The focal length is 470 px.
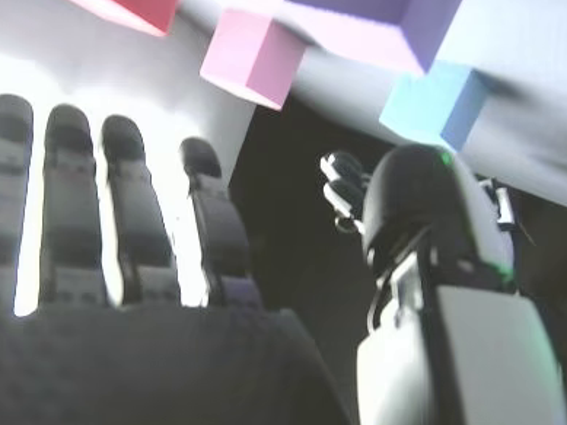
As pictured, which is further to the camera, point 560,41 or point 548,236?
point 548,236

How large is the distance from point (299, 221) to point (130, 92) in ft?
1.793

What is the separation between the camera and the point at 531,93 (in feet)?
1.236

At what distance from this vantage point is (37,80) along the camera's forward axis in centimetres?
45.2

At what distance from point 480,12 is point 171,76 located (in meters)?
0.447

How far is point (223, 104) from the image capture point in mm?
759

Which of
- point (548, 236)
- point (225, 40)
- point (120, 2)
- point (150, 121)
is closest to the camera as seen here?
point (120, 2)

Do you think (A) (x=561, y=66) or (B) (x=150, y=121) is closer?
(A) (x=561, y=66)

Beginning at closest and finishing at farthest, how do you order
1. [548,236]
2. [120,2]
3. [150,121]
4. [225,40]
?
[120,2] < [225,40] < [150,121] < [548,236]

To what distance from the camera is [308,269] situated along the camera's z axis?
1.027 metres

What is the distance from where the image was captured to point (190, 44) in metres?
0.640

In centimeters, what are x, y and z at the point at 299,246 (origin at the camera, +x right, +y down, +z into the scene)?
(3.3, 7.6, 103.7)

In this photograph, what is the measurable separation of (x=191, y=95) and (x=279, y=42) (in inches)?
10.85

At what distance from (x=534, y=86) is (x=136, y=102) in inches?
17.13

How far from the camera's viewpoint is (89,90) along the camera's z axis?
1.693 ft

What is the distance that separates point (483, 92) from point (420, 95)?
5.2cm

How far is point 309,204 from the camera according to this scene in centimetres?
104.0

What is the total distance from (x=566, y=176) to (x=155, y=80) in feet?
1.804

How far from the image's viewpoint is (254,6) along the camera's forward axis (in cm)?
41.4

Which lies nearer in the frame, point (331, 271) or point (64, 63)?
point (64, 63)

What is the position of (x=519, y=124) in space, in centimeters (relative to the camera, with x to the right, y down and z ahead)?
(22.7, -8.5, 47.9)

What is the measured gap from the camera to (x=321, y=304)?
3.313ft

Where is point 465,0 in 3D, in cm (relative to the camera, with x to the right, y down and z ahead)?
(9.7, -11.3, 26.6)
